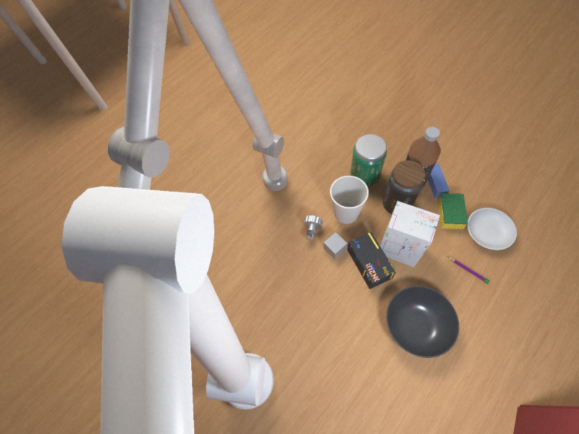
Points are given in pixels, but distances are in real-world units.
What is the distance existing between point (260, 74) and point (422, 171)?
67.4 centimetres

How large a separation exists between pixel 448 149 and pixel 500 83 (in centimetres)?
31.6

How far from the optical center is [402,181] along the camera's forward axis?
2.680 feet

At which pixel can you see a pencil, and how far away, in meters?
[470,270], 0.853 meters

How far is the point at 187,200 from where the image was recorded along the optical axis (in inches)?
10.98

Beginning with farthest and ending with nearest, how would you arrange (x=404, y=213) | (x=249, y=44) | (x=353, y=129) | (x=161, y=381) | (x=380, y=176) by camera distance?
(x=249, y=44) → (x=353, y=129) → (x=380, y=176) → (x=404, y=213) → (x=161, y=381)

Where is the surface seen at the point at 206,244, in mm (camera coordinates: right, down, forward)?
(-74, 24, 321)

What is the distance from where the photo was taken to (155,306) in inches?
10.37

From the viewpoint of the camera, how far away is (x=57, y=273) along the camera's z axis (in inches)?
36.98

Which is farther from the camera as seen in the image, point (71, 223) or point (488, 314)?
point (488, 314)

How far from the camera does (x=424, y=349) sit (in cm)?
77.4

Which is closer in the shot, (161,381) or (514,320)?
(161,381)

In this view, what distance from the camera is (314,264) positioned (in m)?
0.899

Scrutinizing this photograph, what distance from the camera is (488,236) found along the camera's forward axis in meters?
0.894

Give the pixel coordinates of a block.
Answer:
[438, 181]

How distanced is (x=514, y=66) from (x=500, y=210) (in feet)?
1.778

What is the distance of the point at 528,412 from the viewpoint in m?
0.685

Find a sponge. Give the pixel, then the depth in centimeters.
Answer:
[452, 211], 89.8 centimeters

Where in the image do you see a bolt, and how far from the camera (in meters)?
(312, 226), 0.910 meters

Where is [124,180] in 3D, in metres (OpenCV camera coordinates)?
(-0.222, -0.049, 0.484)

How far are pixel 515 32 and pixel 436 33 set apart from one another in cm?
25.8
